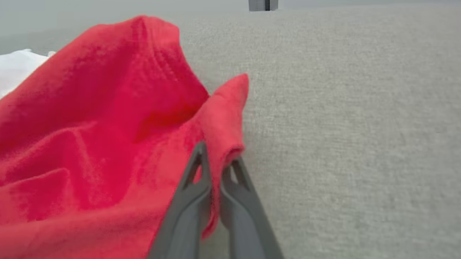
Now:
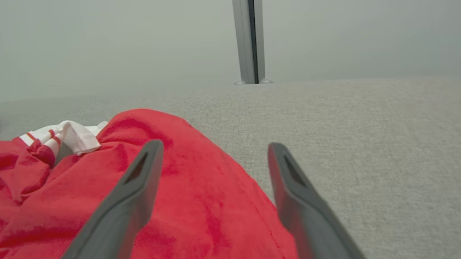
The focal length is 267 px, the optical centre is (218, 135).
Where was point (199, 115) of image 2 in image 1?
[191, 48]
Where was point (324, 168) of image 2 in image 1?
[355, 119]
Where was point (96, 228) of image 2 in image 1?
on the gripper
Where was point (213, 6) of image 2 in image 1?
out of view
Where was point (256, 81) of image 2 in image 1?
[267, 13]
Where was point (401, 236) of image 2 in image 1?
out of view
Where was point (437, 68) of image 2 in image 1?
out of view
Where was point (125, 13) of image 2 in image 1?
out of view
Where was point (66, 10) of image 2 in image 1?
out of view
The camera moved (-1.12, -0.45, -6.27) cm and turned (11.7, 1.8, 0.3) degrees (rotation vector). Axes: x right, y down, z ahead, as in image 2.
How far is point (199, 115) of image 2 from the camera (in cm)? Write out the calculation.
Match in image 1: (191, 48)
Lens distortion: small
Corrected for the turn = (191, 48) rotated by (-11.7, -1.8, -0.3) degrees = (184, 105)
Parallax in x = 184 - 199 = -15 px
Pixels from centre = 184 - 218 = -34 px
Depth = (focal length × move right - pixels from centre × move ahead) / parallax = (267 × (-1.12) - (-34) × (-6.27)) / (-15) = (-299.04 - 213.18) / (-15) = -512.22 / (-15) = 34.1 cm
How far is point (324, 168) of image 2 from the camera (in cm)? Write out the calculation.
Match in image 1: (355, 119)
Lens distortion: small
Corrected for the turn = (355, 119) rotated by (-11.7, -1.8, -0.3) degrees = (346, 173)
Parallax in x = 346 - 324 = 22 px
Pixels from centre = 346 - 218 = 128 px
Depth = (focal length × move right - pixels from centre × move ahead) / parallax = (267 × (-1.12) - 128 × (-6.27)) / 22 = (-299.04 - (-802.56)) / 22 = 503.52 / 22 = 22.9 cm
